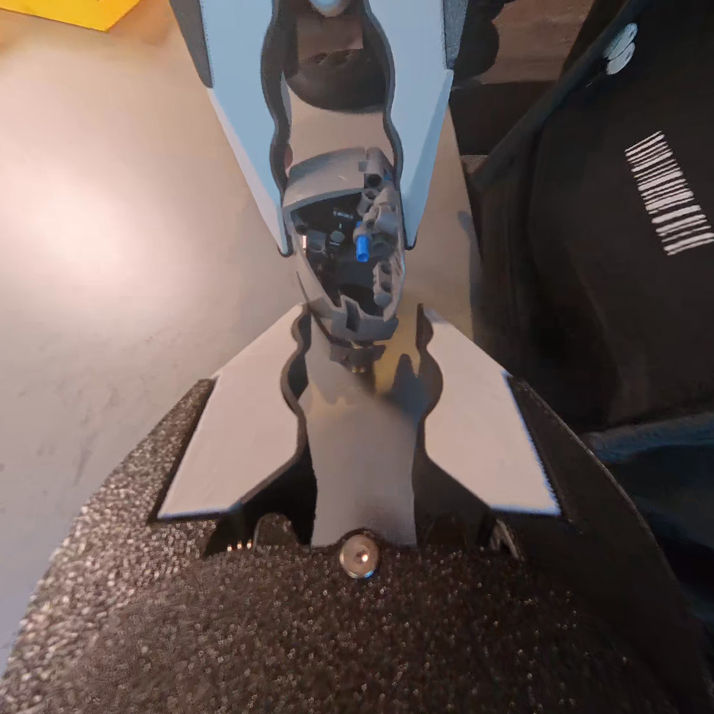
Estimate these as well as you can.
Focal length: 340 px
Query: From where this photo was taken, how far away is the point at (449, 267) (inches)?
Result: 8.0in
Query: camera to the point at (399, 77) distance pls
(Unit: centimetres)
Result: 11.4cm
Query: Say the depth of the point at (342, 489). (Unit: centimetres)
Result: 16.3cm
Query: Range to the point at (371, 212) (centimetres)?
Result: 12.0cm
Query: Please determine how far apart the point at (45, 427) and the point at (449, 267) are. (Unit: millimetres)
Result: 233mm
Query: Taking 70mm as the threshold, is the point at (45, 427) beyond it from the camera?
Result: Yes
